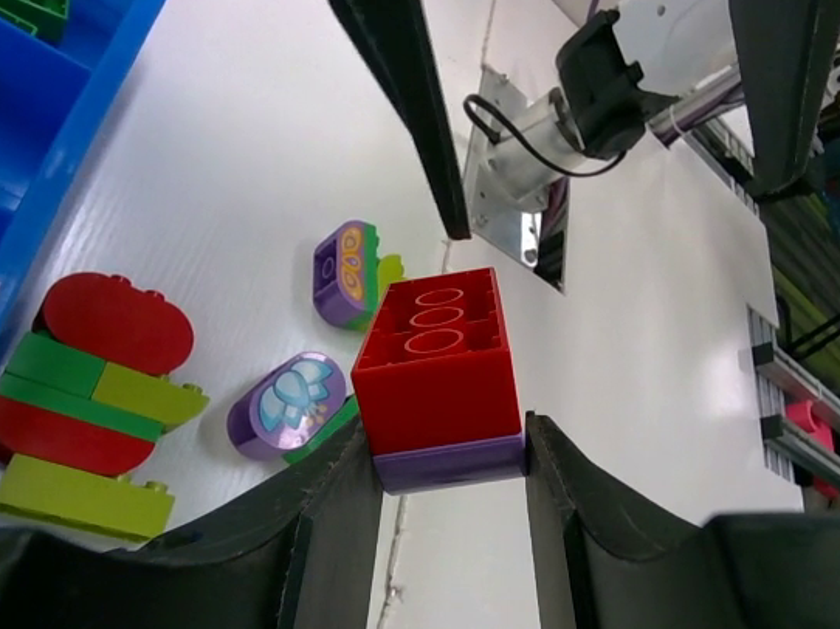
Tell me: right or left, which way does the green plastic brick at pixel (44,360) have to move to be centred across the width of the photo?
right
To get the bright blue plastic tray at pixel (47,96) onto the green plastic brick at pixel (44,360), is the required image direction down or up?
down
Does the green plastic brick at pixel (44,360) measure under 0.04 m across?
yep
